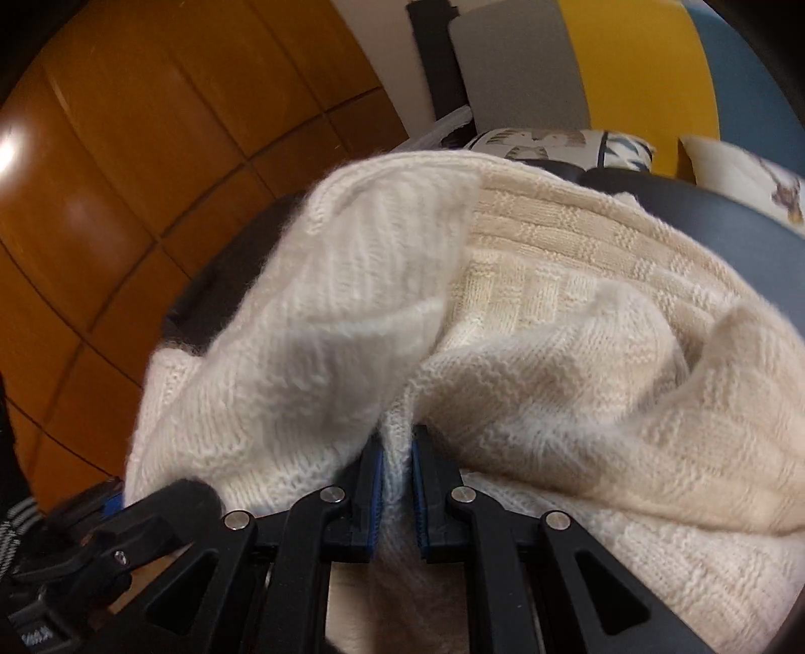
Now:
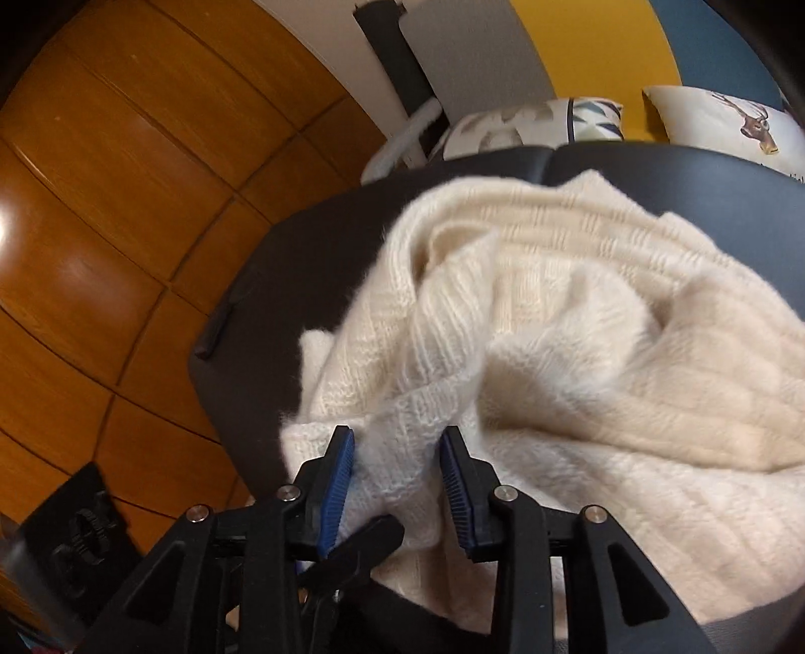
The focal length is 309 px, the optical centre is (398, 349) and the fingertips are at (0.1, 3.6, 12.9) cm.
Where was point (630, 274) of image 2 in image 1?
[667, 304]
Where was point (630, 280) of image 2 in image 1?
[666, 311]
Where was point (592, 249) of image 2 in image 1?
[625, 268]
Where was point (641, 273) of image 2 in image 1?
[680, 304]
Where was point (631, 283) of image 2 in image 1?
[667, 314]
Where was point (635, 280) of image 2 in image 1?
[672, 312]
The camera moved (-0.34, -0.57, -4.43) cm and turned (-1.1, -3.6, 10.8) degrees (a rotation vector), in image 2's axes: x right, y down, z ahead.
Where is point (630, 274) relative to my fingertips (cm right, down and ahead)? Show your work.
Match in image 1: (667, 304)
Lens distortion: too large to triangulate
Depth by eye ≈ 16.2 cm
Right of the camera ≈ 15.8 cm
Down from the camera ≈ -5.1 cm
From the fingertips = (right, down, depth) - fingertips = (15.8, -5.1, 16.2) - (0.1, 3.6, 12.9) = (15.7, -8.7, 3.3) cm
Between the fingers? no
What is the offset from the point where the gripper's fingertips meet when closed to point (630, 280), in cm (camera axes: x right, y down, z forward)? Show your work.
Match in image 1: (666, 311)
Lens distortion: too large to triangulate
Depth by eye ≈ 16.2 cm
Right of the camera ≈ 15.8 cm
Down from the camera ≈ -4.7 cm
From the fingertips = (right, down, depth) - fingertips = (15.8, -4.7, 16.2) - (0.1, 3.6, 12.9) = (15.7, -8.3, 3.3) cm
Between the fingers? no
